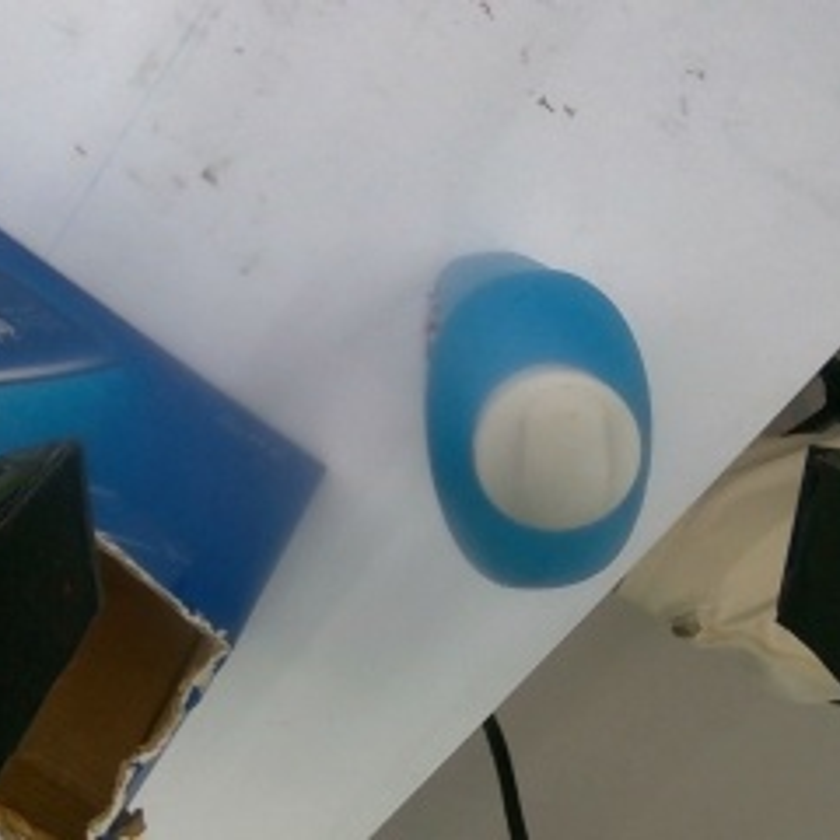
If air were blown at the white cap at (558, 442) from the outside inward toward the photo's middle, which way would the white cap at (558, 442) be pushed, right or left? left
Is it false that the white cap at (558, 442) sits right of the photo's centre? no
